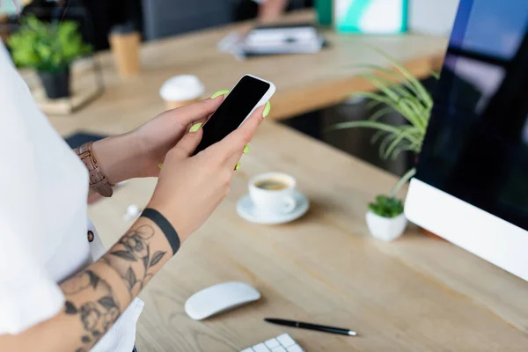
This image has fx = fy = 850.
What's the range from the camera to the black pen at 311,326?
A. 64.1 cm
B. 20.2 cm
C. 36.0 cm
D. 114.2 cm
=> D
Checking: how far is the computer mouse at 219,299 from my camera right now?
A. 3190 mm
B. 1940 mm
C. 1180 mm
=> C
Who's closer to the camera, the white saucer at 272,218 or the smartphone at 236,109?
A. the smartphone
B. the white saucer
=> A
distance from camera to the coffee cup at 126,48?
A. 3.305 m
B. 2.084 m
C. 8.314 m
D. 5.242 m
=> B
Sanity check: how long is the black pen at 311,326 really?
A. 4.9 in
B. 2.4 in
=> A
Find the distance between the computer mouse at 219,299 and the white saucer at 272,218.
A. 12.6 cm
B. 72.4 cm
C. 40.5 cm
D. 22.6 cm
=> D
